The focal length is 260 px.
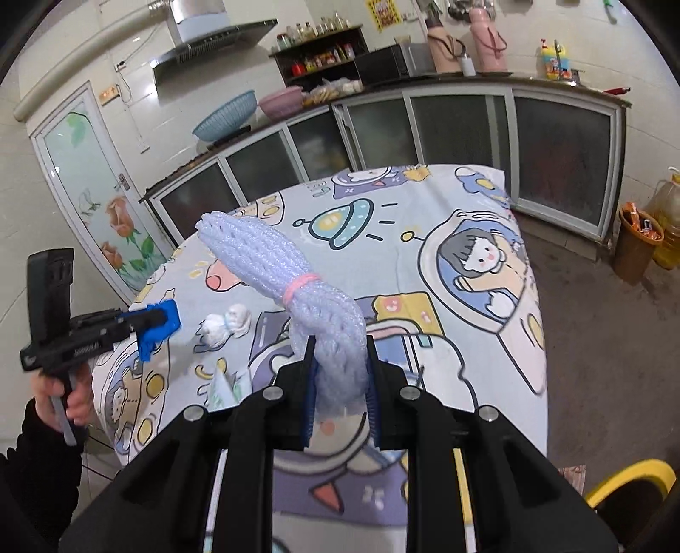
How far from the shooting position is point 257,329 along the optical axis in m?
0.35

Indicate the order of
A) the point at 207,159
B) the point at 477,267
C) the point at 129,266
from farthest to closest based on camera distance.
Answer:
the point at 129,266
the point at 207,159
the point at 477,267

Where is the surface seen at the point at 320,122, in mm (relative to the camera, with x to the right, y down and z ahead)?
(-141, -1102, 1643)

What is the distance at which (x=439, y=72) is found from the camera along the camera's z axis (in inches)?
43.97

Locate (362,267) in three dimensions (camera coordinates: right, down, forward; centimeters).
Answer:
(3.2, -1.3, 37.7)

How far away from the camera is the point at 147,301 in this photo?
511 millimetres

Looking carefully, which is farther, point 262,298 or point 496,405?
point 262,298

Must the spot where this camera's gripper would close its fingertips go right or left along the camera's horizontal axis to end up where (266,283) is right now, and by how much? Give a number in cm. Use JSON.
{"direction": "left", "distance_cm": 3.9}

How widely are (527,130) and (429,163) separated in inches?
24.83

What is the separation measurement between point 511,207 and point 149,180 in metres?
2.42

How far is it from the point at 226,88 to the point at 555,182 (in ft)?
7.59

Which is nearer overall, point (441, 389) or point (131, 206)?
point (441, 389)

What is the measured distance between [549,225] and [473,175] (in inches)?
31.13

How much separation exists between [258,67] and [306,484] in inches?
99.72

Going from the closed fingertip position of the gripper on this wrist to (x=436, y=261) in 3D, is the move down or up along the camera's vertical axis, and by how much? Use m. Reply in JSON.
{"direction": "up", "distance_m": 0.057}

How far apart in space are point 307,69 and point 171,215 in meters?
1.68

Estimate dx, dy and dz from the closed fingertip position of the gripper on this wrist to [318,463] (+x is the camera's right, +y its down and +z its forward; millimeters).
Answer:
(-20, 132, 63)

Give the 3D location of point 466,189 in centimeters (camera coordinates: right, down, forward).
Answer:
(24.9, -17.1, 45.2)

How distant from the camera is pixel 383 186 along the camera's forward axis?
0.55m

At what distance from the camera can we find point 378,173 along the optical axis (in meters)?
0.61

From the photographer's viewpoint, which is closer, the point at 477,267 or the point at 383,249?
the point at 477,267

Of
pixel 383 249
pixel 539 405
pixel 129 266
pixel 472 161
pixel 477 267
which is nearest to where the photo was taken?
pixel 539 405

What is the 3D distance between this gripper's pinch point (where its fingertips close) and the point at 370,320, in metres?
0.18

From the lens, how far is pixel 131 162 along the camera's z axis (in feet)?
4.60

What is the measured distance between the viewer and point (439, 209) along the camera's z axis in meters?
0.42

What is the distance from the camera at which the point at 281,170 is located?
64.21 inches

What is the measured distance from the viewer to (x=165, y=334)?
0.21m
